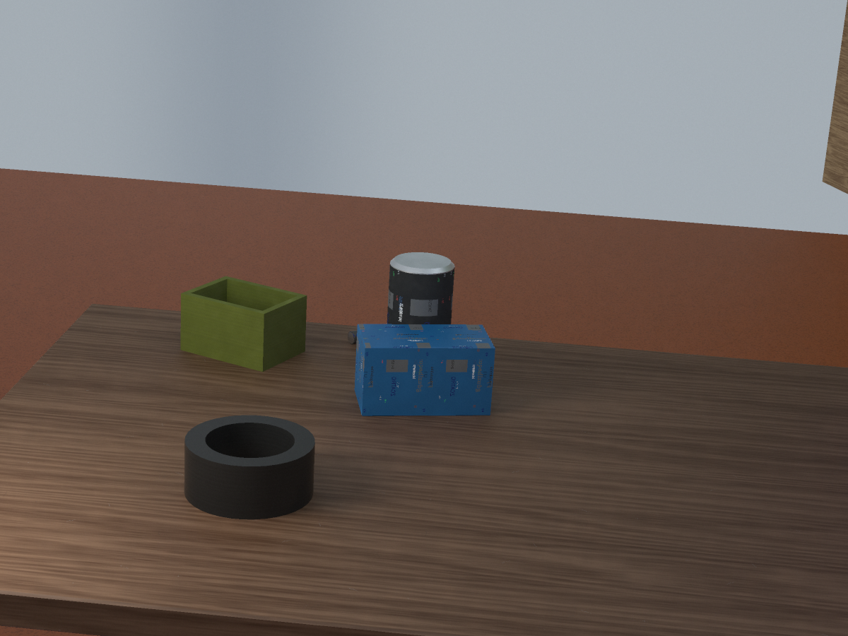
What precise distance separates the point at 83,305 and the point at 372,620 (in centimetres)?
369.2

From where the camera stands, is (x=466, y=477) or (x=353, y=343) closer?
(x=466, y=477)

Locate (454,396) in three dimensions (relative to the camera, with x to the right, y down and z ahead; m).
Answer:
(0.029, 0.076, 1.564)

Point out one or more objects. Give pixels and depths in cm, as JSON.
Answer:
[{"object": "bin", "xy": [243, 325], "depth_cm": 165.3}]

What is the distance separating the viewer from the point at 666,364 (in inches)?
68.66

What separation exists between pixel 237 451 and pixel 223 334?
0.28m

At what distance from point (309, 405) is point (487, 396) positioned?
0.573 feet

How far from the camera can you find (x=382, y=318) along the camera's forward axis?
188.25 inches

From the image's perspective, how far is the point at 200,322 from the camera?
168.1 centimetres

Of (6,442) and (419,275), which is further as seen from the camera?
(419,275)

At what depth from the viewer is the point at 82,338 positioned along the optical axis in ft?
5.65

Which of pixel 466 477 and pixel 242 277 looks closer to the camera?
pixel 466 477

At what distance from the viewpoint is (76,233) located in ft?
17.87

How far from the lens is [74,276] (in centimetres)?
499.7

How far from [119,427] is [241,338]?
0.20m

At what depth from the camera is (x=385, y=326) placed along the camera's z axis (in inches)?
62.82

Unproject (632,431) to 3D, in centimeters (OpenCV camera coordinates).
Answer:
(20.2, 11.0, 155.9)

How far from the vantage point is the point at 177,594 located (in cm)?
120.5
